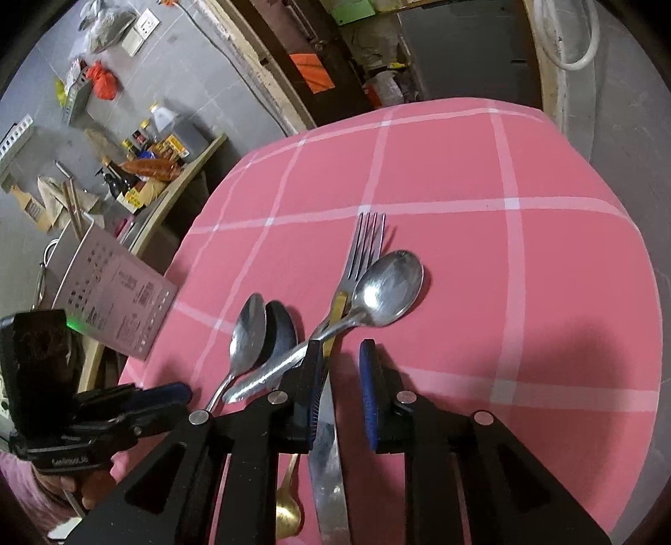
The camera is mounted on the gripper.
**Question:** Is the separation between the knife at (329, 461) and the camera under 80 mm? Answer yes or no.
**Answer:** No.

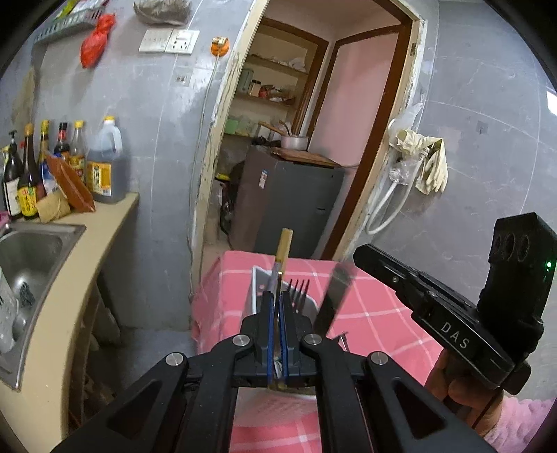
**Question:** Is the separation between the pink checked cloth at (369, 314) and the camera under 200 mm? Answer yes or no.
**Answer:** No.

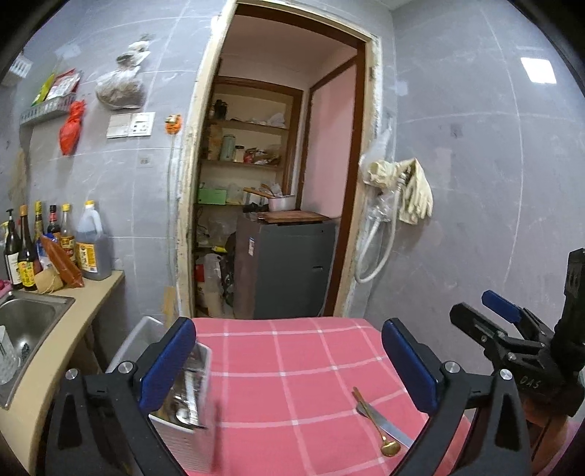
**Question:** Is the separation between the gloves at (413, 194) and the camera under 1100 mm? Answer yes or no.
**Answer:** Yes.

